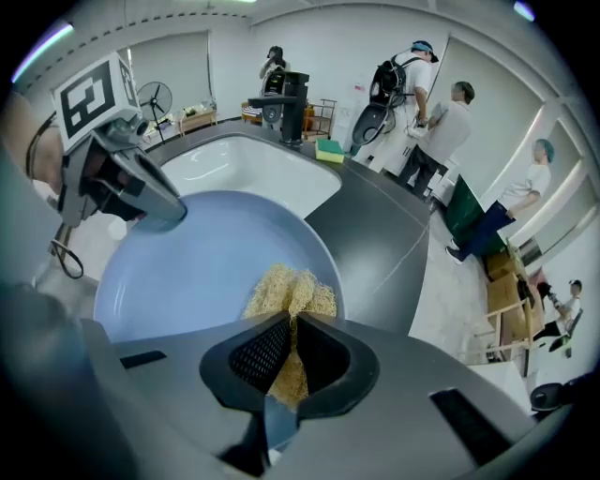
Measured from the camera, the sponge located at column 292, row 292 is 0.12 m away.
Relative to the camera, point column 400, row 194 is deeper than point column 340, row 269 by 0.11 m.
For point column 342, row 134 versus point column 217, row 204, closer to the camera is point column 217, row 204.
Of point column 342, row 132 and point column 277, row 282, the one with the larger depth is point column 342, row 132.
